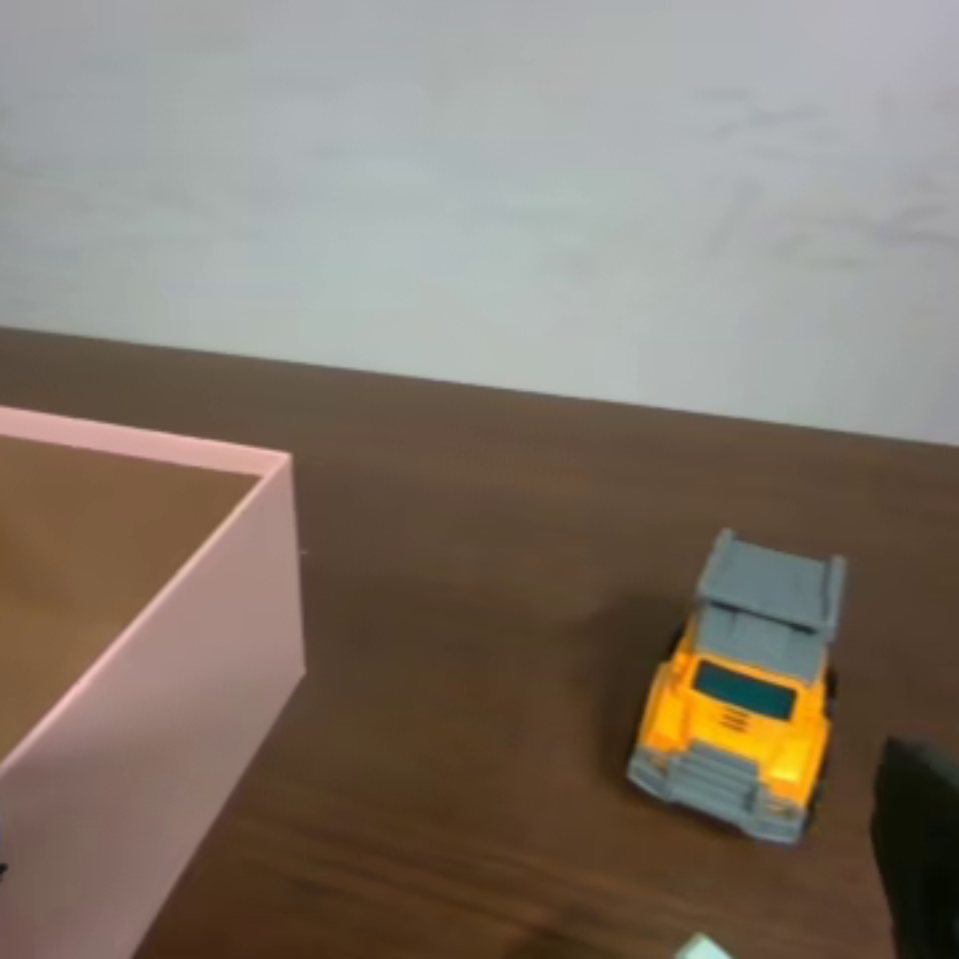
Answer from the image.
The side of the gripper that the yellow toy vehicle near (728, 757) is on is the right.
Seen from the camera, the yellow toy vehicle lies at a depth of 28 centimeters.
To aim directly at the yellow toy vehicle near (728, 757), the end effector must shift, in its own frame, down.
